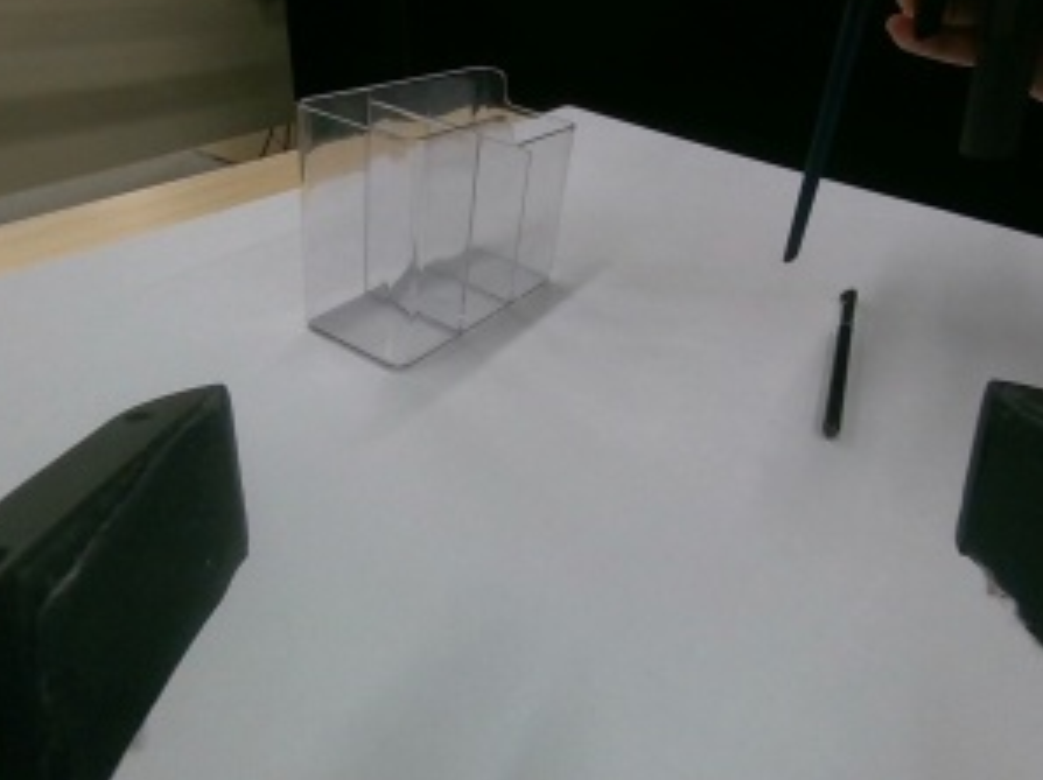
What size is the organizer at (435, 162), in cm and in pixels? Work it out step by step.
True span ≈ 13.1 cm
Edge pixels: (433, 73), (444, 346)
Span in pixels = √((444 − 433)² + (346 − 73)²) = 273 px
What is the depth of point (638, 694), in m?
0.209
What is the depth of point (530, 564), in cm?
24.4
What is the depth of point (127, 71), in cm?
144.9
